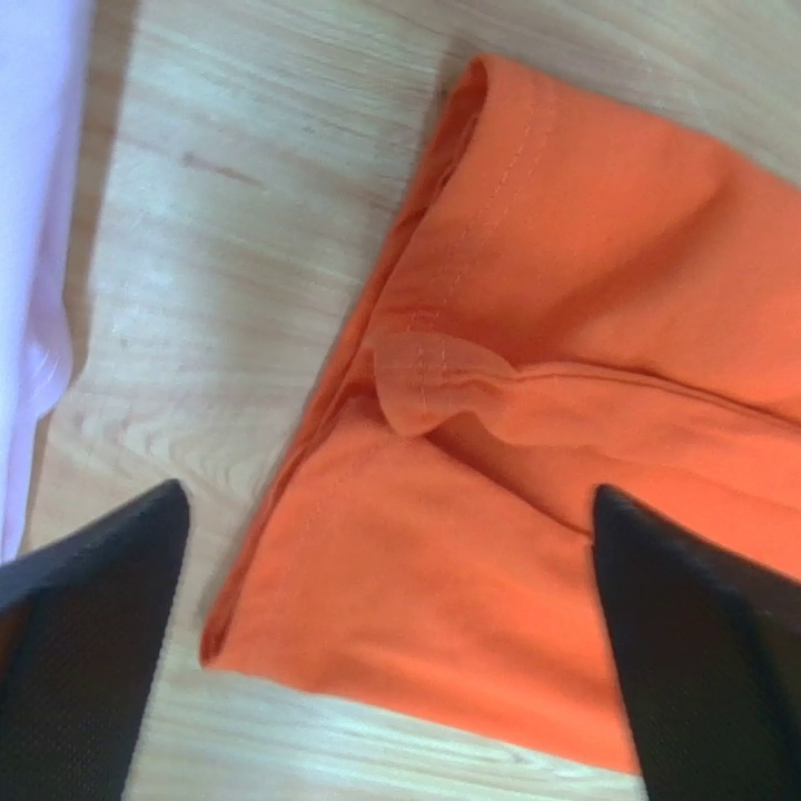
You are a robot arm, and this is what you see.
Q1. Would turning the camera to the right make the orange cloth at (x=705, y=385) drift toward the edge of the frame?
A1. no

Q2. Which border of the image, right or left, is nearer to the orange cloth at (x=705, y=385)?
A2. right

